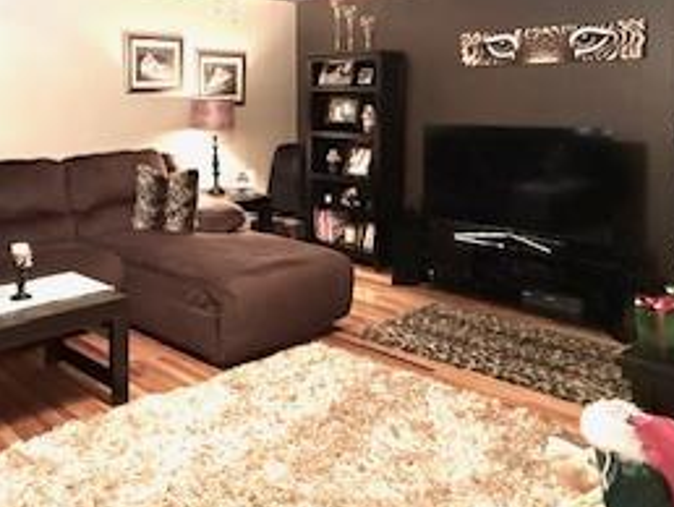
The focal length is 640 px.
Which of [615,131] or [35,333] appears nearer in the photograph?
[35,333]

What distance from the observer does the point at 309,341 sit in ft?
12.8

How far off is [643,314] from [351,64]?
3689 mm

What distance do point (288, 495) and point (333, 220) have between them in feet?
11.4

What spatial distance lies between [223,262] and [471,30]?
2780 millimetres

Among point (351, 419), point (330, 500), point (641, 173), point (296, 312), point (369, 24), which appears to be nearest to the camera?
point (330, 500)

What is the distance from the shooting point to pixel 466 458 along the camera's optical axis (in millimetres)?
2811

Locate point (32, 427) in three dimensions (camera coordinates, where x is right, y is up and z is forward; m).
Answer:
(-1.28, -0.72, 2.68)

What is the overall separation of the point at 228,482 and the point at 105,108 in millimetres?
3163

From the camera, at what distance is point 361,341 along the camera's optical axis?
3.97m

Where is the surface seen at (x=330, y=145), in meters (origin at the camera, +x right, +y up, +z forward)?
(-0.10, 0.97, 5.72)

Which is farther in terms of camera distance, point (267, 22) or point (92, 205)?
point (267, 22)

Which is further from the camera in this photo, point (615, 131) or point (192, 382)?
point (615, 131)

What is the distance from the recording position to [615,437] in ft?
5.26

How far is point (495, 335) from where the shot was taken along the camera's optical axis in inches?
166

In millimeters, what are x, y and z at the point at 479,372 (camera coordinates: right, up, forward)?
(619, -520, 3685)

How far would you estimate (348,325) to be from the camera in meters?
4.23

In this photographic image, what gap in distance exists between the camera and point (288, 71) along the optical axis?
607cm

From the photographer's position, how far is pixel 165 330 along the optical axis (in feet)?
11.9

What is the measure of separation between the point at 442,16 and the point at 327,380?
3.16m

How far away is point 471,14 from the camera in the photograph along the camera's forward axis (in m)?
5.02

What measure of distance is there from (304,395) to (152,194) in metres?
1.81

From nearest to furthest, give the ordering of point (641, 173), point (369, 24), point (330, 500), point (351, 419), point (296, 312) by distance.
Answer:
1. point (330, 500)
2. point (351, 419)
3. point (296, 312)
4. point (641, 173)
5. point (369, 24)
